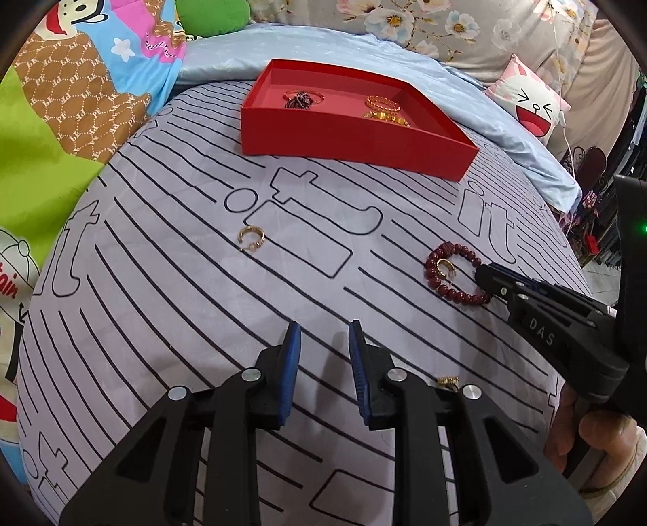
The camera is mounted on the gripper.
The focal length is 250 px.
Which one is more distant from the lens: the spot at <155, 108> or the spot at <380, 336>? the spot at <155, 108>
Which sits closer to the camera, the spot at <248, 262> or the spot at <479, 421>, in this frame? the spot at <479, 421>
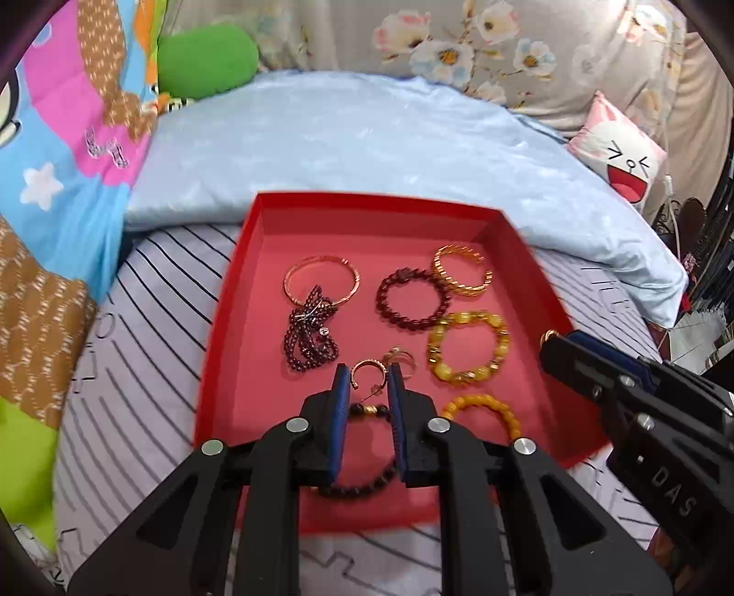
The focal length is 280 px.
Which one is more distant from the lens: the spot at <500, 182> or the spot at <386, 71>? the spot at <386, 71>
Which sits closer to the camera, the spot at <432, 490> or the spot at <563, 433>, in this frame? the spot at <432, 490>
